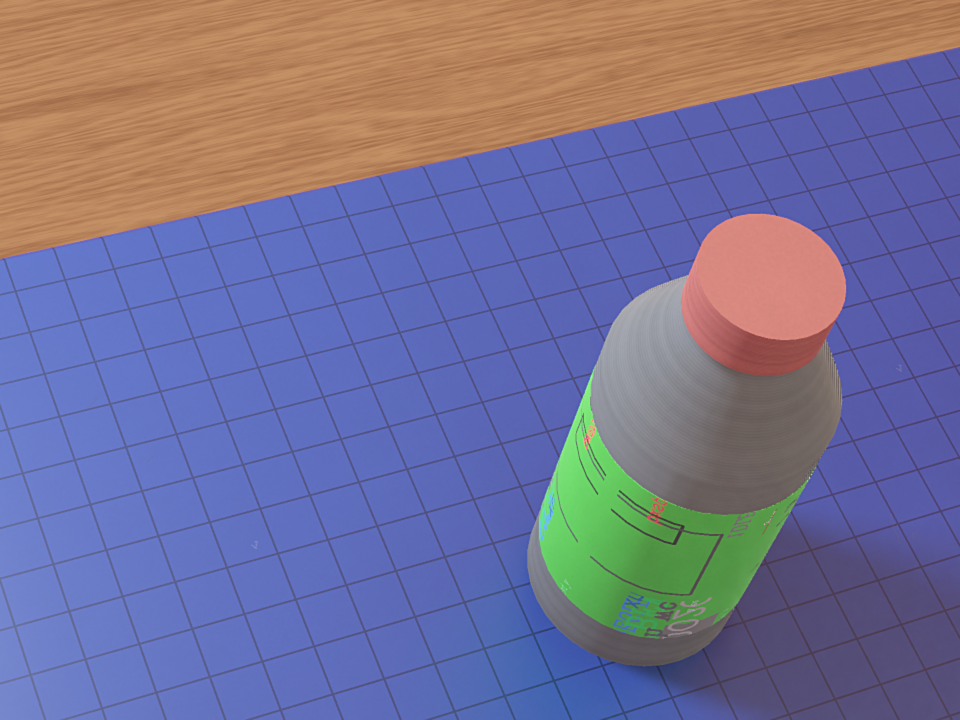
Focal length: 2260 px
- Can you tell how far the surface at (687, 530) is from the camera?
- The depth is 47.5 centimeters.
- Camera distance of the bottle at (691, 445)?
- Looks like 45.5 centimeters.
- Which is closer to the camera if you compare the surface at (3, 371) and the surface at (796, 390)?
- The surface at (796, 390) is nearer.
- Work out whether the surface at (728, 475) or the surface at (231, 124) is the more distant one.
- The surface at (231, 124) is farther.
- Could you work out the distance between the surface at (601, 588) and the bottle at (691, 445)?
- Around 6.3 centimeters.
- Guess how far the surface at (601, 588) is from the lens.
- Around 50.6 centimeters.
- what is distance of the surface at (569, 614) to the camera
- Approximately 52.3 centimeters.
